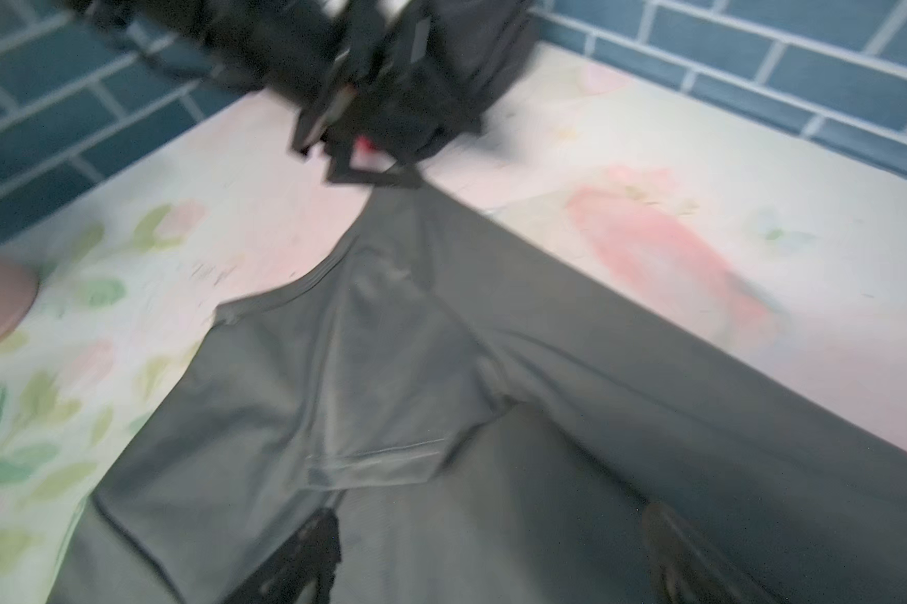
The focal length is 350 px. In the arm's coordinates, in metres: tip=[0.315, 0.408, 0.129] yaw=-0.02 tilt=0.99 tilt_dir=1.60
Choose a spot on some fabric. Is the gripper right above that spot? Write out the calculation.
Fabric: pixel (443, 379)
Where the gripper would land: (496, 530)
Gap right in the image ≈ -0.033 m
Gap up in the image ≈ 0.082 m
Image right, in the arm's axes = (cos(yaw), sin(yaw)) = (cos(-0.02), sin(-0.02)) = (1.000, -0.020)
Image up, in the arm's axes = (-sin(yaw), cos(yaw)) = (0.020, 1.000)
Move = gap right * image right + gap up * image up = -0.033 * (1.000, -0.020) + 0.082 * (0.020, 1.000) = (-0.031, 0.083) m
Goal = tip + move = (0.315, 0.408) + (-0.031, 0.083) = (0.284, 0.491) m
Length of the move = sqrt((-0.031)^2 + 0.083^2) = 0.089 m
Lined up (within 0.02 m)? 0.089 >= 0.02, so no
